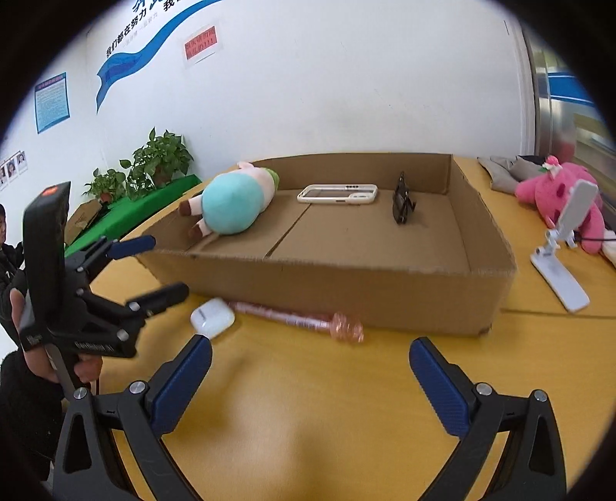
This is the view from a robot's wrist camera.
As far as I can tell, the shallow cardboard box located at (347,293) is 171 mm from the camera.
As far as I can tell, the white phone case located at (337,194) is 438 mm from the camera.
As far as I can tell, the pink wand-like toy located at (300,320) is 211 mm from the camera.
As far as I can tell, the teal plush pig located at (231,204) is 327 mm from the camera.
As far as I can tell, the point at (418,79) is 590 mm from the camera.
As far as I can tell, the white earbud case located at (212,318) is 218 mm from the camera.
From the viewpoint of this photo, the point at (375,320) is 185 mm away.
